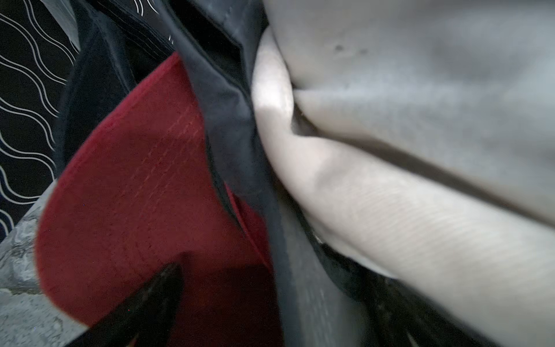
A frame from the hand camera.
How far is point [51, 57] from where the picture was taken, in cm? Close to 30.7 cm.
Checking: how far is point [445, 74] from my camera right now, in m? Around 0.047 m.
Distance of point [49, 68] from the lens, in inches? Roughly 11.9 in from the viewpoint.
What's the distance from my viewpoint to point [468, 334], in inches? Close to 2.2 in.
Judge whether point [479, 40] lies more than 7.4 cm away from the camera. No.
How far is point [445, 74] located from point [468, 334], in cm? It's about 6.8 cm.
